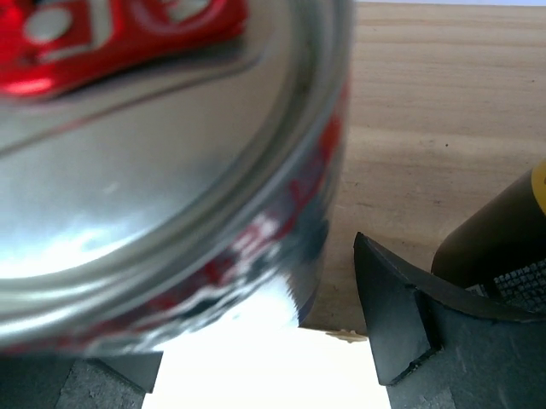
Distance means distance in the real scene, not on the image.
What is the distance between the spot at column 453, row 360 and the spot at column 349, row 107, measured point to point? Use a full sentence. Between the spot at column 453, row 360 and the spot at column 349, row 107, the distance is 13.7 centimetres.
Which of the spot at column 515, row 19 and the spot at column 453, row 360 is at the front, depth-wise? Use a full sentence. Between the spot at column 453, row 360 and the spot at column 515, row 19, the nearer to the camera turns out to be the spot at column 453, row 360.
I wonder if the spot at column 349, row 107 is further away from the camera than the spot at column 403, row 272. yes
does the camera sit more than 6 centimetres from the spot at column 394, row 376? yes
